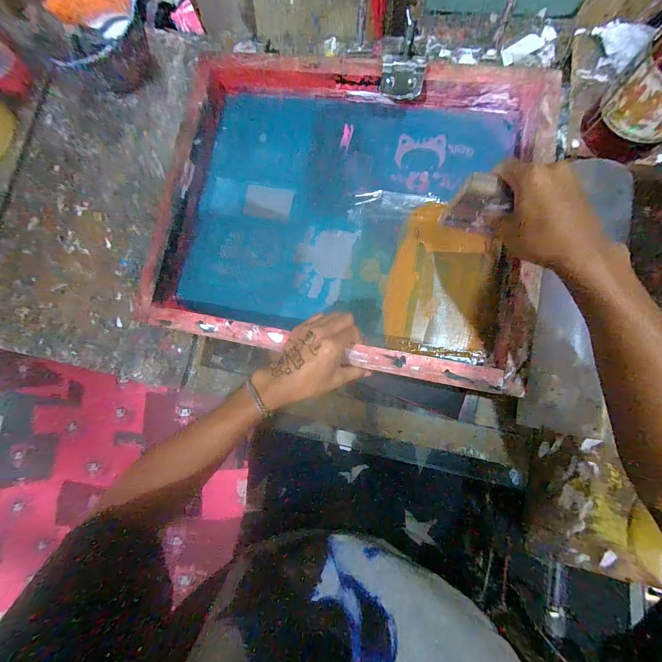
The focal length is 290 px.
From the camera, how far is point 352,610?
251 mm

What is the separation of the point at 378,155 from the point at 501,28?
0.722ft

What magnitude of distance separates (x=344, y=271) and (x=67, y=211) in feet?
1.627

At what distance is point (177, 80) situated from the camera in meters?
0.520

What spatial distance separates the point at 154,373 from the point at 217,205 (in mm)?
288

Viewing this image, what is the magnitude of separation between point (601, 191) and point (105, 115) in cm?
79.8

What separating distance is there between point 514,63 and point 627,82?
5.34 inches

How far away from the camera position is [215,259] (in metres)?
0.461

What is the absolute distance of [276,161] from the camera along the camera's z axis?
18.91 inches

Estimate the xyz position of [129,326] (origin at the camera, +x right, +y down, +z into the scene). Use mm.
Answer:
(-327, -7, 464)

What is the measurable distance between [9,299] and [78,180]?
238 millimetres

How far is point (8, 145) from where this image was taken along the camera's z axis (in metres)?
0.514

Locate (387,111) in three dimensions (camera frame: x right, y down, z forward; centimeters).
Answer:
(9.0, -34.9, 45.6)

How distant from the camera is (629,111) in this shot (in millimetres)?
357

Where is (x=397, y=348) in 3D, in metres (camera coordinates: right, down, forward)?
(0.093, 0.024, 0.405)

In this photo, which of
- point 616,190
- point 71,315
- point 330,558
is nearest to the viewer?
point 330,558

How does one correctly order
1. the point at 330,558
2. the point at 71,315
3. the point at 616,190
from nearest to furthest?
1. the point at 330,558
2. the point at 616,190
3. the point at 71,315

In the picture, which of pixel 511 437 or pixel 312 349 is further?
pixel 511 437

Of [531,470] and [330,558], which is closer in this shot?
[330,558]

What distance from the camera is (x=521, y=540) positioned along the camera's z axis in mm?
362

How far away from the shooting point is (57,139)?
0.521 m

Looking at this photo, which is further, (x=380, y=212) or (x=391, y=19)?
(x=391, y=19)

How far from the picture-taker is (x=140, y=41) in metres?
0.477
